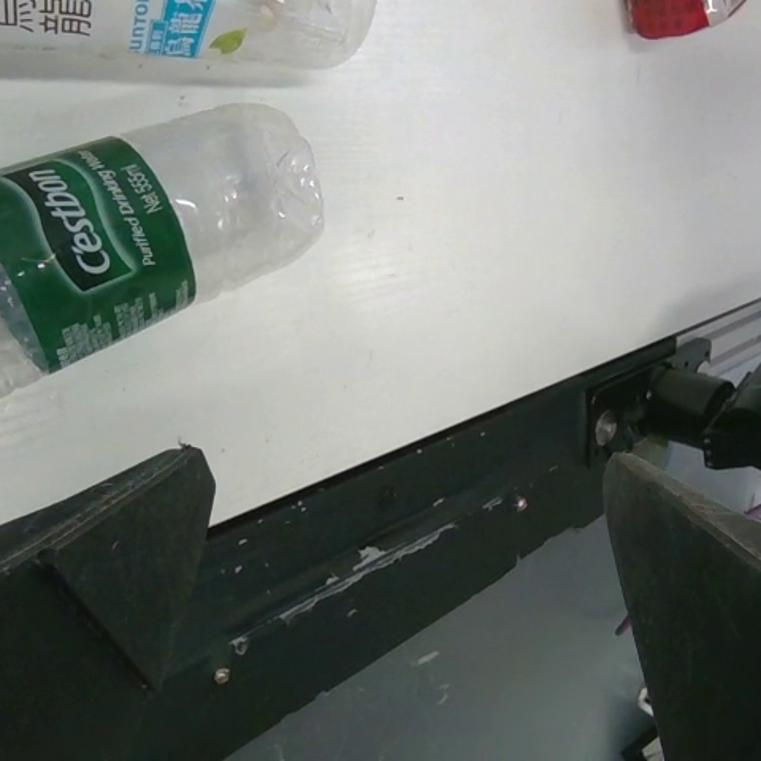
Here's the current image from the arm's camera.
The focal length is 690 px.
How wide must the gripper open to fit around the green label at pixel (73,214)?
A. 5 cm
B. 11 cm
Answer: A
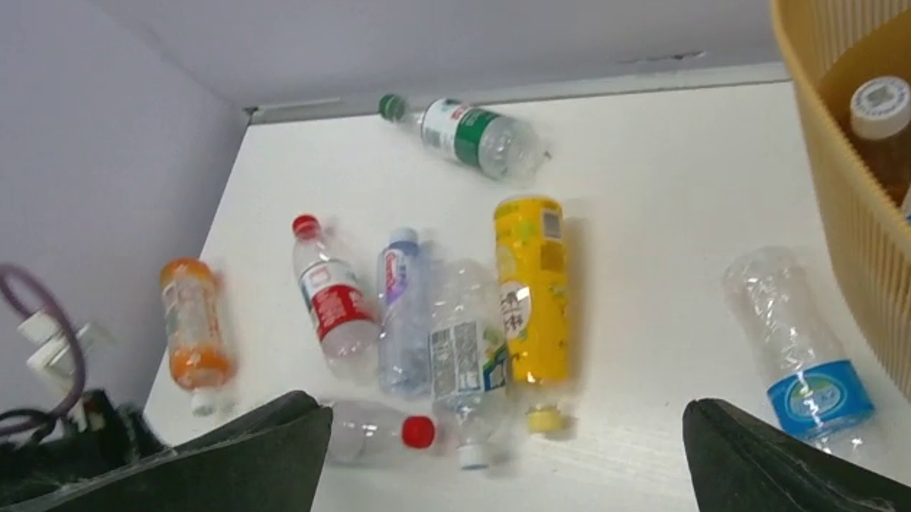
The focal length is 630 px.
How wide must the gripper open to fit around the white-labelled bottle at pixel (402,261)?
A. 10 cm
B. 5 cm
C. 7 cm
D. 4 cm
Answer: B
